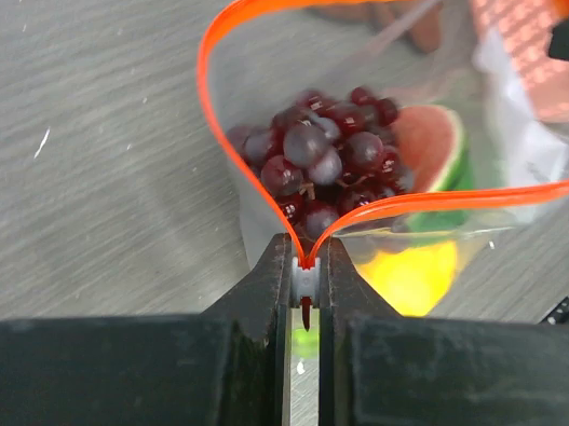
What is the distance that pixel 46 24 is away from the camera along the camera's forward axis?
342mm

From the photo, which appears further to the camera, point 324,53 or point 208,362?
point 324,53

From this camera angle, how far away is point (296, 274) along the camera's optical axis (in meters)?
0.116

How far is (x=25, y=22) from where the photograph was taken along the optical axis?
33.7cm

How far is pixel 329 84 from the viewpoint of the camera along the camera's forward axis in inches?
16.05

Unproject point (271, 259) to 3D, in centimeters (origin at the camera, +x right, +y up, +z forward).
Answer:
(-0.4, -1.3, 12.1)

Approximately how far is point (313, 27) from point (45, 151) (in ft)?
0.874

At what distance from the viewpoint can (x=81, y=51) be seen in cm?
34.6

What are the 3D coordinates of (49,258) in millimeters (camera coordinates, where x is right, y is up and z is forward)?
(-171, -33, 318)

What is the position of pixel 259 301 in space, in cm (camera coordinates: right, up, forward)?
(-0.5, -1.9, 9.0)

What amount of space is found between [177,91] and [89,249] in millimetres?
147

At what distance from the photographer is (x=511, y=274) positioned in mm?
430

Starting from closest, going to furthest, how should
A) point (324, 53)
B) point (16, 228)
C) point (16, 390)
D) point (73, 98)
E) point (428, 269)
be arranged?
point (16, 390) < point (428, 269) < point (16, 228) < point (73, 98) < point (324, 53)

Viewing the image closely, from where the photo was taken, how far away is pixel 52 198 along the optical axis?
324mm

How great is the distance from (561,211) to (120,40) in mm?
489

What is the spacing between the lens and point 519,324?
0.034m

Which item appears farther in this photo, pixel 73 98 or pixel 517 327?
pixel 73 98

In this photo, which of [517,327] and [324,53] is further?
[324,53]

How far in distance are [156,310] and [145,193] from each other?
3.60 inches

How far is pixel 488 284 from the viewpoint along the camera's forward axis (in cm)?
42.1

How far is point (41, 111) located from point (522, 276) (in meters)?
0.473

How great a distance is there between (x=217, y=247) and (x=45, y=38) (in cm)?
21.6

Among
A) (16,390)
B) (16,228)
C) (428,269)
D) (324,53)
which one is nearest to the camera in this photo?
(16,390)
